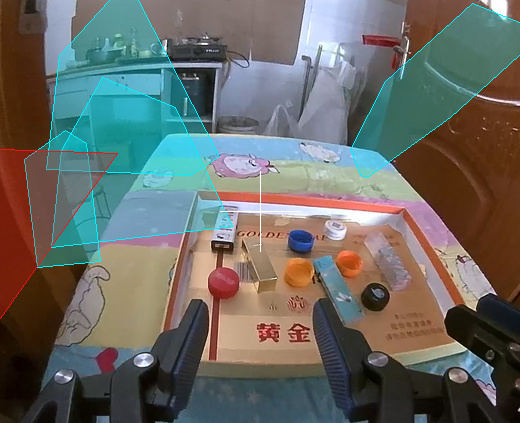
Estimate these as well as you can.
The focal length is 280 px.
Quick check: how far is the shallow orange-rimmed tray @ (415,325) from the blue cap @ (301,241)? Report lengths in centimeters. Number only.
16.5
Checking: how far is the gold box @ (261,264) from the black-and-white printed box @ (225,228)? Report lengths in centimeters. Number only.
7.3
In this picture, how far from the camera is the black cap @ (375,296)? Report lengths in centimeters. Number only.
25.6
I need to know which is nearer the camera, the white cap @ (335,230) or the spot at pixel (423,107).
white cap @ (335,230)
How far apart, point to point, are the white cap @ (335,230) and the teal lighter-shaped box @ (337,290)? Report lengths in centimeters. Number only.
10.2
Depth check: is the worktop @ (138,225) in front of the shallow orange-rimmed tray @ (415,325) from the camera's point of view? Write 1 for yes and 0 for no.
0
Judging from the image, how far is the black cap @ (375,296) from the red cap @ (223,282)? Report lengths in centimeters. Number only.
15.2
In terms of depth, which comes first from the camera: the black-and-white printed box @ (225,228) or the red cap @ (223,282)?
red cap
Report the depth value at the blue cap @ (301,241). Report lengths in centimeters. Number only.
32.9
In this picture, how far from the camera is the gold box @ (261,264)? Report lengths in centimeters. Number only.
27.0
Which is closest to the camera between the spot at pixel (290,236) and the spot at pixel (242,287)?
spot at pixel (242,287)
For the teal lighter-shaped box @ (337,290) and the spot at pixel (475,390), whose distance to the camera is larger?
teal lighter-shaped box @ (337,290)
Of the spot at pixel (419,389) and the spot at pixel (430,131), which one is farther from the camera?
spot at pixel (430,131)
